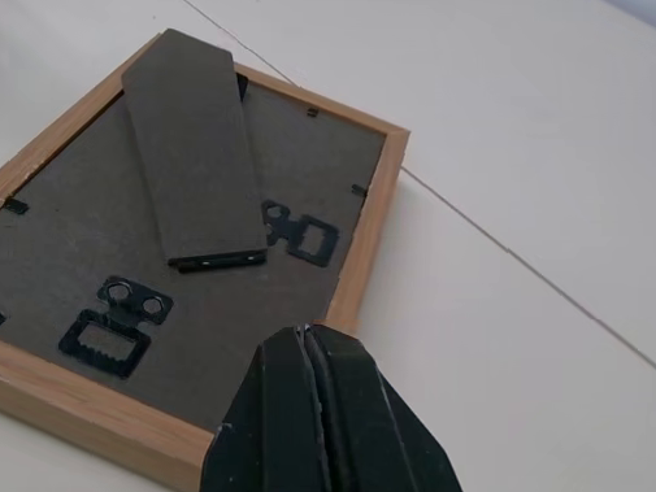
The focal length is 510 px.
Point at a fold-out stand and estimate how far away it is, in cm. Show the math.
Pixel: (192, 155)
Edges: (139, 162), (249, 139)
Size in pixels = sqrt((249 - 139)**2 + (162 - 139)**2) = 112 px
Actual size ~ 4.2 cm
Distance = focal length * actual size / size in pixels = 510 * 4.2 / 112 = 19.1 cm
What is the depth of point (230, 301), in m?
0.152
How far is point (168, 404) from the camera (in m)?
0.127
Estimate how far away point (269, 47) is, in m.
0.278
